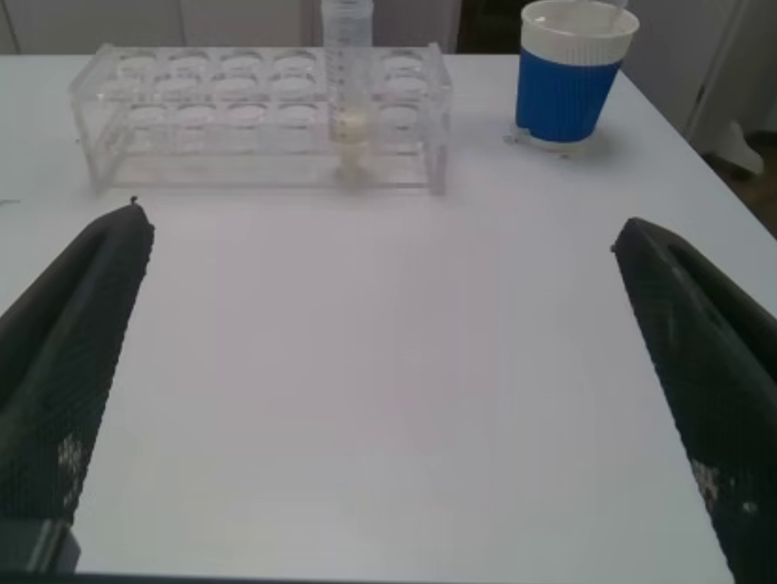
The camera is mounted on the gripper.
Whats the length of the blue-and-white paper cup
=> approximately 10.3 centimeters
Measured side to side, is the blue-and-white paper cup larger than 10 centimeters? Answer yes or no.
=> no
